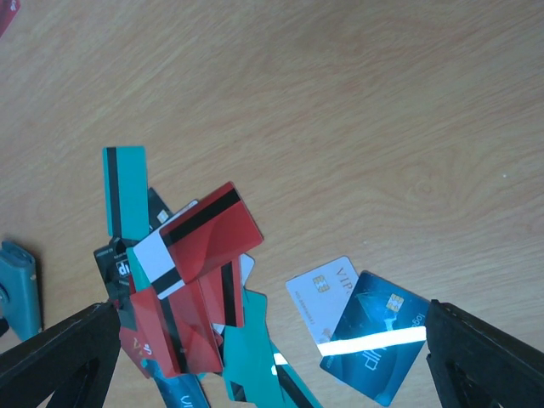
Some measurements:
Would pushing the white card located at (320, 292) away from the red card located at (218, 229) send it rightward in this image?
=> Yes
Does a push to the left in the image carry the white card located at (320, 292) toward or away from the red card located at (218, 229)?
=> Toward
